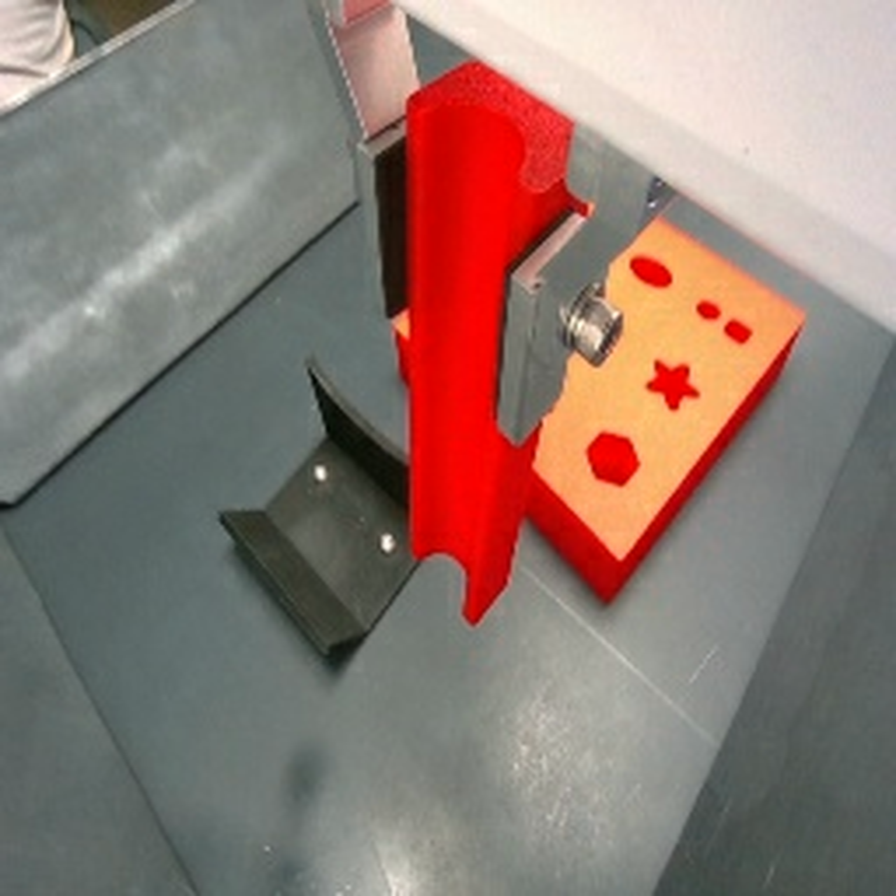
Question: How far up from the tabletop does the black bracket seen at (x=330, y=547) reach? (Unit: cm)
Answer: 5.1cm

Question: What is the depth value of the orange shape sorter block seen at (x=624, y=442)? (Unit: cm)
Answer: 37.9cm

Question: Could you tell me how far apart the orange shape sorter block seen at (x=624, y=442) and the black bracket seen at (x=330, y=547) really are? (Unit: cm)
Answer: 22.0cm

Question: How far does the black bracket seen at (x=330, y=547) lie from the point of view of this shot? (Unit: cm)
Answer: 41.0cm

